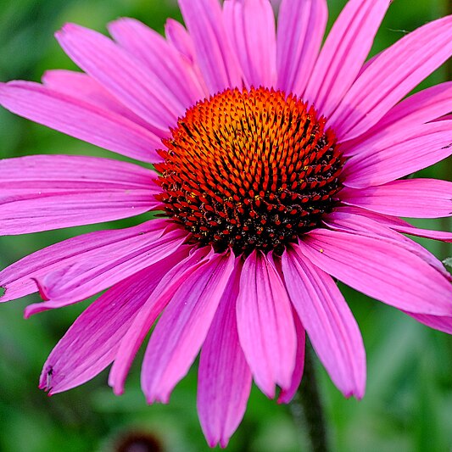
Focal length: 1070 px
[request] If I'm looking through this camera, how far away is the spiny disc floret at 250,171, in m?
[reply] 0.201 m
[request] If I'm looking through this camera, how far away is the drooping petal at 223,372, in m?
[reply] 0.177 m
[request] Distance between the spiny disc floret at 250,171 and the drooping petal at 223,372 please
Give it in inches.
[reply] 1.7 in
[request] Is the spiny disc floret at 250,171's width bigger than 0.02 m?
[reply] yes
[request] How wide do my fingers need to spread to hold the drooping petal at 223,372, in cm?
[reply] 0.9 cm
